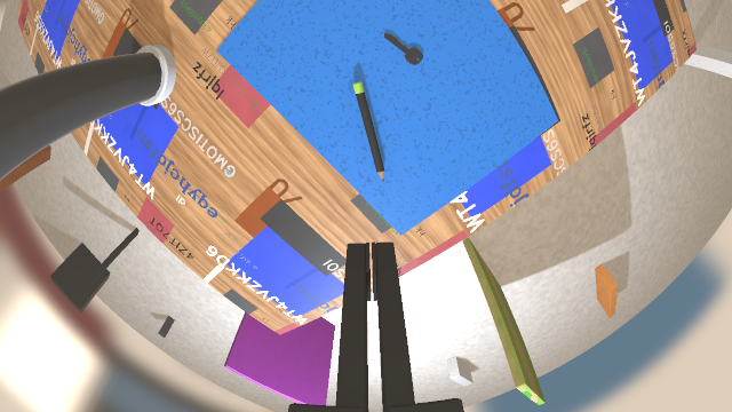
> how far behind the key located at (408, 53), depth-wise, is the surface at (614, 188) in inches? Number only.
42.4
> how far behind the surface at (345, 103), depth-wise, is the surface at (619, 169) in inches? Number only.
38.2
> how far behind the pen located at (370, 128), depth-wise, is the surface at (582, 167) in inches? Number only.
38.7
